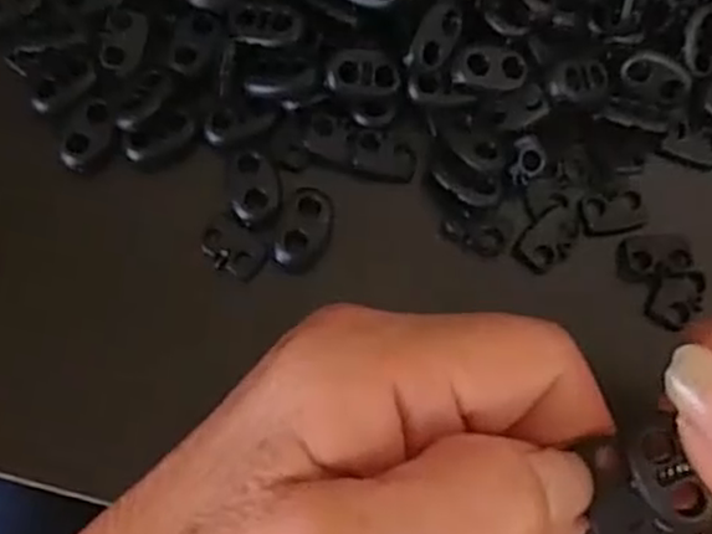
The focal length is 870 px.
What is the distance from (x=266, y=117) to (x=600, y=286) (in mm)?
105

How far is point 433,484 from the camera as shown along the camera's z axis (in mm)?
144

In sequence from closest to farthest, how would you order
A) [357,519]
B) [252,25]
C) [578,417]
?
[357,519]
[578,417]
[252,25]

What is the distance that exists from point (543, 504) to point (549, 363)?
0.026 meters

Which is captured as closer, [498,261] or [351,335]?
[351,335]

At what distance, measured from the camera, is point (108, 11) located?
24.1 cm

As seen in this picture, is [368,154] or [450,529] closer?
[450,529]

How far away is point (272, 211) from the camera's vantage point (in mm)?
233

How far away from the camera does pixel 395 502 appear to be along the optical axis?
0.141 m

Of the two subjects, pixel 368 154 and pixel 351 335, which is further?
pixel 368 154

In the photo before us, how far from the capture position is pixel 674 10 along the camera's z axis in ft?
0.816

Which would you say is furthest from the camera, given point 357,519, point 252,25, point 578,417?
point 252,25

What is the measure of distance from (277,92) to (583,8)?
0.088 metres

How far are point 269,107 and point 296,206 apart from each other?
0.097ft

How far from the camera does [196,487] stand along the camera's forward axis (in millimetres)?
158

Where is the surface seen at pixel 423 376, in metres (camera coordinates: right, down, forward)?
(0.012, 0.019, 0.156)

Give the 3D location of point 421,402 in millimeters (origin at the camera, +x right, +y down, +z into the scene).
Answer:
(11, 24, 155)

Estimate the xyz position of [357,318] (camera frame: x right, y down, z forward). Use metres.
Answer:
(0.000, 0.009, 0.161)

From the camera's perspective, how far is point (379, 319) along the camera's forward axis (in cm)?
16.3

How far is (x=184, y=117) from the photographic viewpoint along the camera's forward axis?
0.779 feet

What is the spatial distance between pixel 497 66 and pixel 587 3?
0.034m

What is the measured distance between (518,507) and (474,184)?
0.114 metres

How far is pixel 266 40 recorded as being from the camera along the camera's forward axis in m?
0.231
